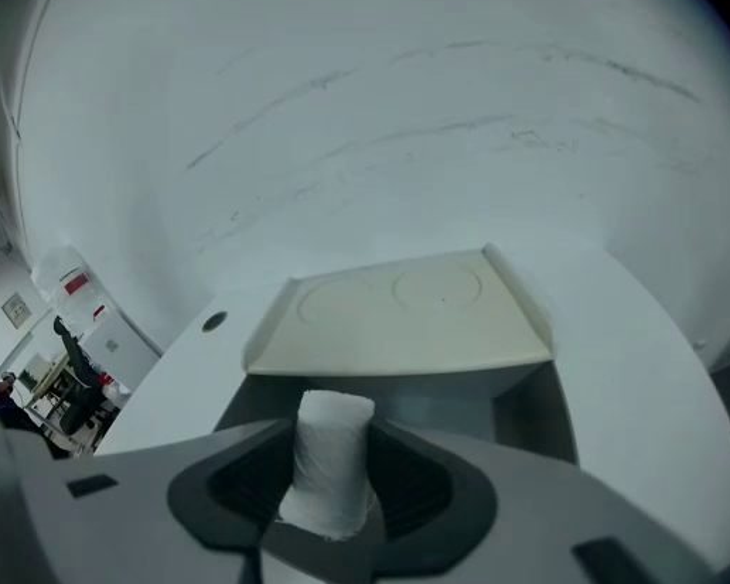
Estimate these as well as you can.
Operator: What's the depth to the beige lid seen at (x=430, y=321)?
(A) 69 mm (B) 32 mm (C) 148 mm
Robot: C
Operator: Pixel (x=461, y=171) vs pixel (x=306, y=475): is the first one farther from the camera?
(A) No (B) Yes
Robot: B
Operator: distance from pixel (x=195, y=161) to the small white paper-like roll seen at (x=331, y=451)?
(A) 473 mm (B) 1026 mm
Robot: A
Operator: depth of pixel (x=447, y=177) relative to the small white paper-like roll seen at (x=331, y=451), how much more
(A) 302 mm (B) 837 mm (C) 503 mm (D) 181 mm
Robot: D
